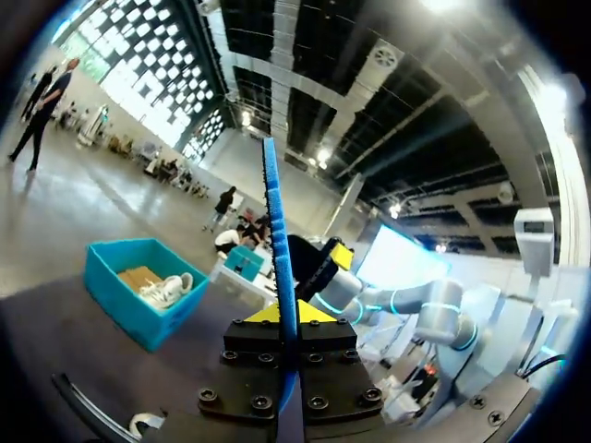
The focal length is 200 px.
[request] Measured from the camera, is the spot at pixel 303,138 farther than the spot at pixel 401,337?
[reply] Yep
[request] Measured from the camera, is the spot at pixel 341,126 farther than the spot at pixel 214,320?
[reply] Yep
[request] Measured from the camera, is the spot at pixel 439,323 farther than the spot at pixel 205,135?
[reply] Nope
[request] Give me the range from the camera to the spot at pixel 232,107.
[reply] Around 8.43 m
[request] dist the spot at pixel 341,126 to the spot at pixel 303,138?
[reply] Around 2.63 m
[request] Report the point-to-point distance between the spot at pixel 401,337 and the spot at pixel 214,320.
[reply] Around 3.69 m
